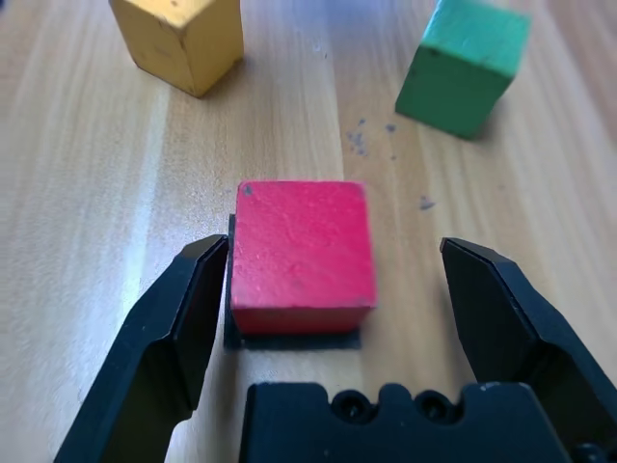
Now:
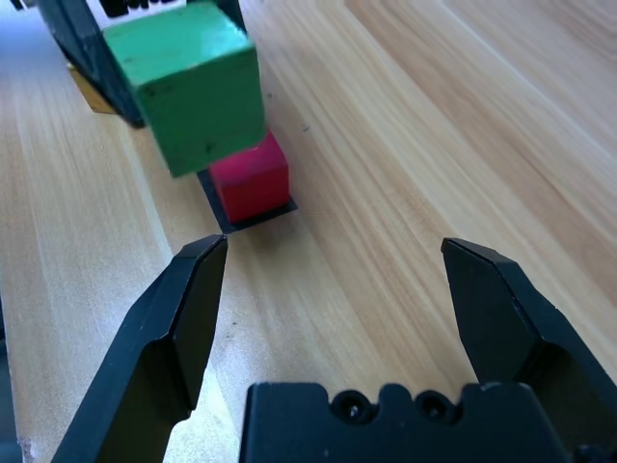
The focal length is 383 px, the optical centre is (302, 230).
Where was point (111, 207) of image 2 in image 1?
[85, 228]
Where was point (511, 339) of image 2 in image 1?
on the gripper
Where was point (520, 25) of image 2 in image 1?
out of view
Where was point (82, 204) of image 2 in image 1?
[49, 207]
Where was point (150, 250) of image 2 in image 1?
[105, 327]
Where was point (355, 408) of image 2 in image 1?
on the gripper
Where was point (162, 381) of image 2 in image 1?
on the gripper
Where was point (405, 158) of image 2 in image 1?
[576, 323]
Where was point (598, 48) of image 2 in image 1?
out of view
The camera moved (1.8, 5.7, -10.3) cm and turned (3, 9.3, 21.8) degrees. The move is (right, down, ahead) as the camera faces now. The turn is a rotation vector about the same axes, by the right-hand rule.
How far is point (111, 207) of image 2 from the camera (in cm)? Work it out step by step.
Same point in image 1: (85, 228)
Lens distortion: small
Without the rotation = (85, 228) rotated by (-3, -9.3, -21.8) degrees = (15, 352)
Parallax in y = 352 - 207 = 145 px
Pixels from centre = 352 - 230 = 122 px
Depth = (focal length * move down - pixels from centre * move ahead) / parallax = (383 * 5.7 - 122 * (-10.3)) / 145 = (2183.1 - (-1256.6)) / 145 = 3439.7 / 145 = 23.7 cm
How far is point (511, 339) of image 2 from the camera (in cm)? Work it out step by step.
Same point in image 1: it moves with the camera, so can't triangulate
Depth by eye ≈ 8.7 cm
